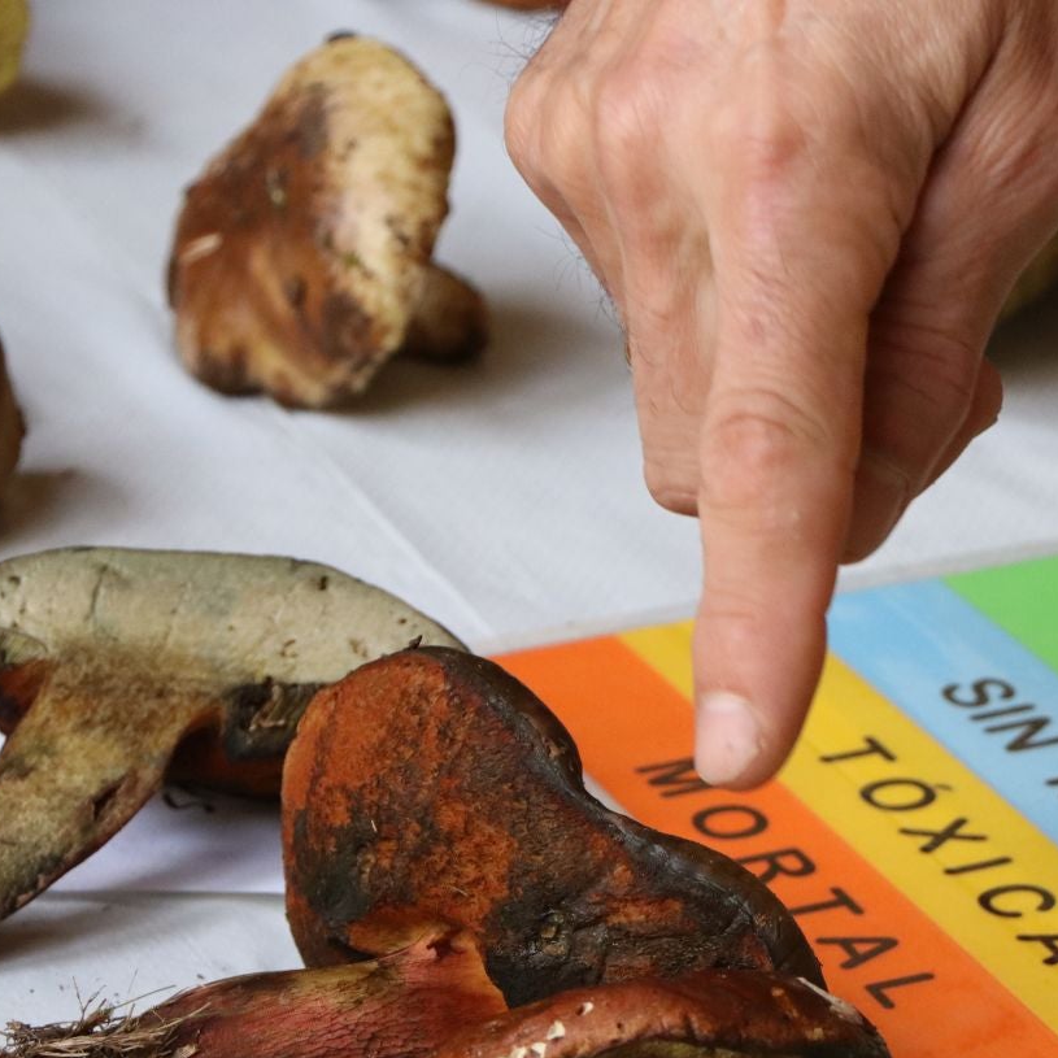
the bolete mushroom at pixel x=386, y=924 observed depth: 17.3 inches.
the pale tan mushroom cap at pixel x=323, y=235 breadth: 2.5 inches.
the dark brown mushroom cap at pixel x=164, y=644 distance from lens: 19.0 inches.
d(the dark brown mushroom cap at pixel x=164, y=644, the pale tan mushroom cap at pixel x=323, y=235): 5.0 inches.
